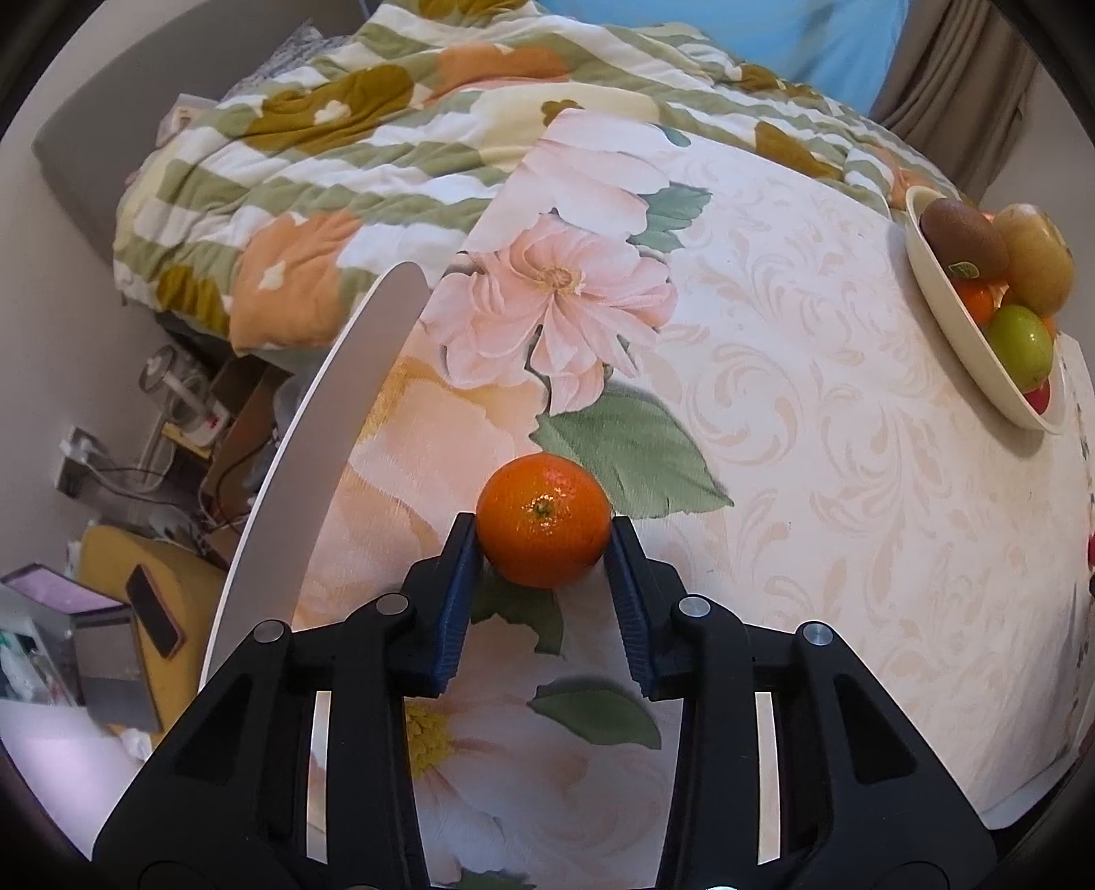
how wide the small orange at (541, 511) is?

approximately 3.6cm

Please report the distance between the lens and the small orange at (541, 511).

approximately 10.1cm

